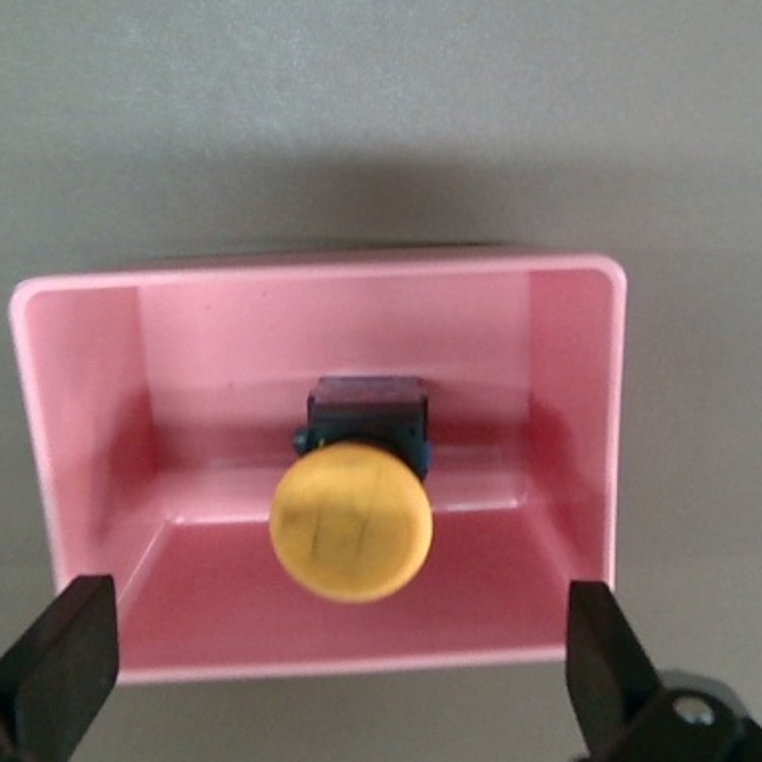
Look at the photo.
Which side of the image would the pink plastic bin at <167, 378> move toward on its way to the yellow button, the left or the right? right
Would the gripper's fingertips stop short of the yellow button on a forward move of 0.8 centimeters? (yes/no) Yes.
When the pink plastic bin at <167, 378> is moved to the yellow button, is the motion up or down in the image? down
